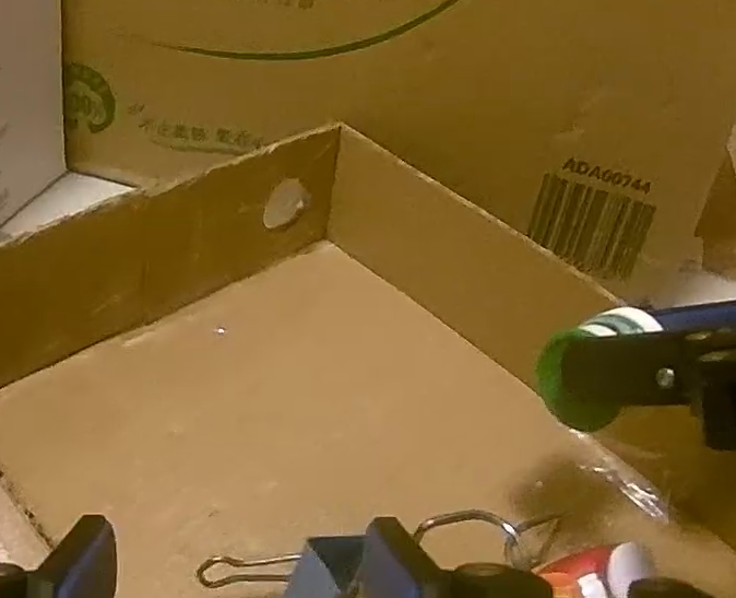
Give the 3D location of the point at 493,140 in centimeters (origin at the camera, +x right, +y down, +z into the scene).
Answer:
(5.6, -6.9, 35.2)

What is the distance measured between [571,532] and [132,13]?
29.5 cm

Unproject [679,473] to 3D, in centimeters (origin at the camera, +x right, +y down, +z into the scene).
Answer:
(12.5, 6.7, 30.1)

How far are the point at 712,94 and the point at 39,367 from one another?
11.59 inches

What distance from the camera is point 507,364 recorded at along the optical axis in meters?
0.347

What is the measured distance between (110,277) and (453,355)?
0.147m

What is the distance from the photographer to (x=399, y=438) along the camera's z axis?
0.309 meters

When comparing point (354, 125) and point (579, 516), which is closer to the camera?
point (579, 516)

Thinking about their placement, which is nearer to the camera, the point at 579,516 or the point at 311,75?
the point at 579,516

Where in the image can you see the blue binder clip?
[321, 589]

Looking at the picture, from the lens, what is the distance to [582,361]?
8.31 inches

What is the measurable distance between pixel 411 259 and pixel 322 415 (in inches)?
3.52

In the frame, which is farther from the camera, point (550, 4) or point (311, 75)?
point (311, 75)

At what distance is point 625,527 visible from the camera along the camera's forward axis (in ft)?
0.961

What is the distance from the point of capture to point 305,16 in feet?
1.108

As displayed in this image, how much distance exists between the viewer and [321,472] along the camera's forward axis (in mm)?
289

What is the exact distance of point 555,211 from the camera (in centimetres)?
36.4

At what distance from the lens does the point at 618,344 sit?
202 millimetres
